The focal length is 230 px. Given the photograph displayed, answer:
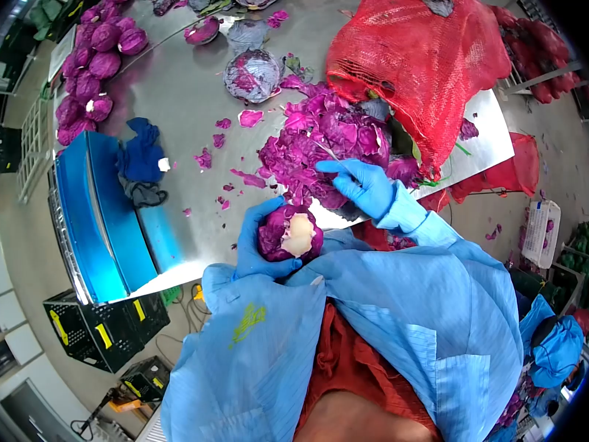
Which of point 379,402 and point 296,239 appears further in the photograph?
point 296,239

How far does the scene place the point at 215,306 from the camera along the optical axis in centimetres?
33.8

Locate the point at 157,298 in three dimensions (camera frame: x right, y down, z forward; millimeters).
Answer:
(-772, 447, 1062)

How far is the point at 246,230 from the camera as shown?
1.075 feet

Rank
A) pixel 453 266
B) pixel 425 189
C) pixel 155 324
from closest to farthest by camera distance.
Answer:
1. pixel 453 266
2. pixel 425 189
3. pixel 155 324

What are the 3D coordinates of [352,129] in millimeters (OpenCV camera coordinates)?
(129, -200, 458)

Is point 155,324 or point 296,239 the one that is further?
point 155,324

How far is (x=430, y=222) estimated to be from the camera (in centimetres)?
32.4

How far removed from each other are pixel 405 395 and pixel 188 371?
0.731 feet

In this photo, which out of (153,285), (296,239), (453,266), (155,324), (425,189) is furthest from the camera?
(155,324)

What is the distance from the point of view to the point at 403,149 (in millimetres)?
490

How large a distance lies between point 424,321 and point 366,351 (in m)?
0.079

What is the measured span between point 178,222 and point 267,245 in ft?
1.254

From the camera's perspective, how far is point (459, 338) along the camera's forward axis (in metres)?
0.155

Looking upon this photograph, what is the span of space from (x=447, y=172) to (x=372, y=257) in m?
0.439

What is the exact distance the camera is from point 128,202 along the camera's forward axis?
0.534m

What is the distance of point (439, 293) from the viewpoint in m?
0.204

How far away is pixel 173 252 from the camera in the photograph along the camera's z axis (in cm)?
58.7

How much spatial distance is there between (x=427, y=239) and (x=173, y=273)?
0.644m

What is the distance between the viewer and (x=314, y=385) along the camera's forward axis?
0.157 metres

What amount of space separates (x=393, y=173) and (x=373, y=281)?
1.160 feet

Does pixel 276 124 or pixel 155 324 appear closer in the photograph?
pixel 276 124

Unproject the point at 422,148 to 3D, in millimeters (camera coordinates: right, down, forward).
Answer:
(299, -166, 442)
